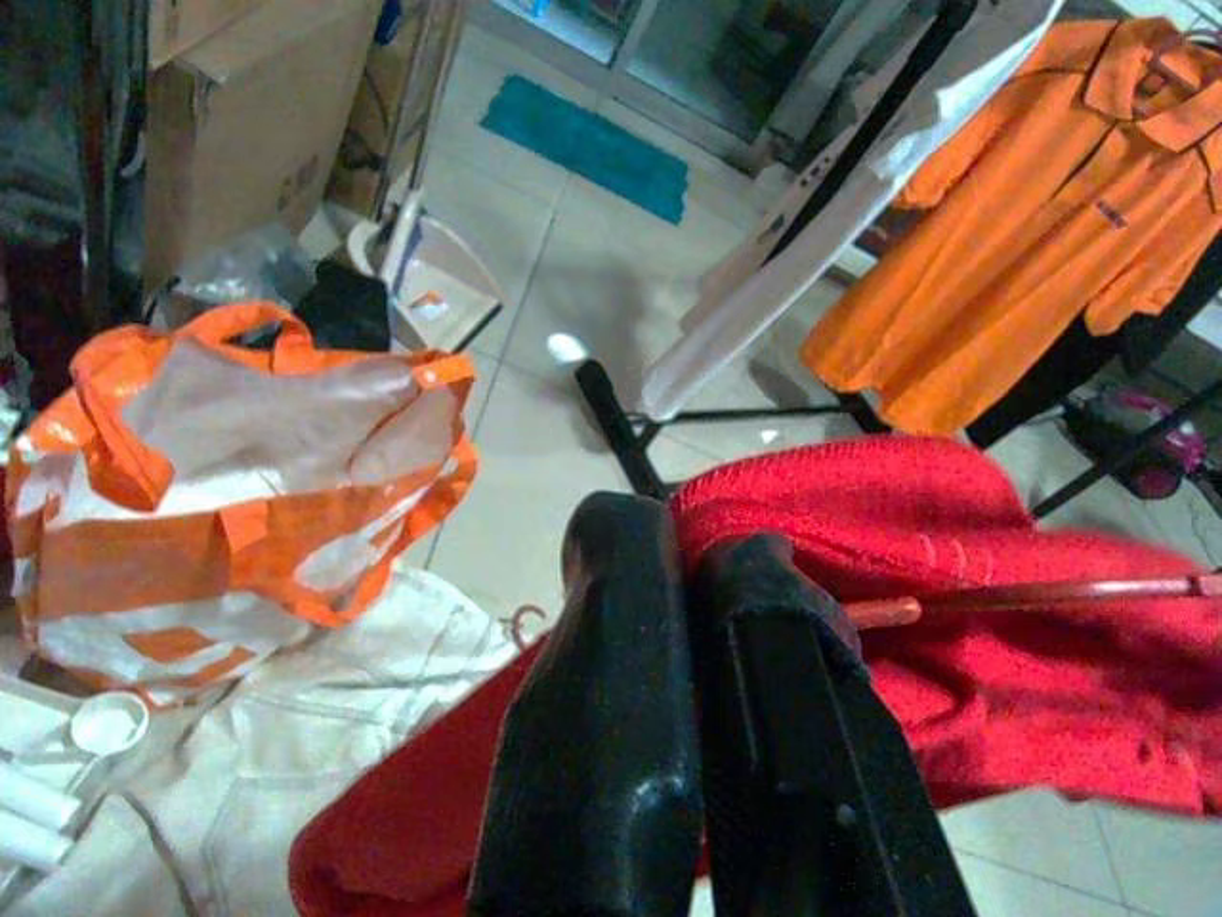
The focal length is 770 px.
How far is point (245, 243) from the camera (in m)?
0.902
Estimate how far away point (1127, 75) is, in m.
1.037
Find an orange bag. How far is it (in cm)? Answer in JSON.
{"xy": [251, 480], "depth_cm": 85.1}
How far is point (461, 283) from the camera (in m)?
1.281
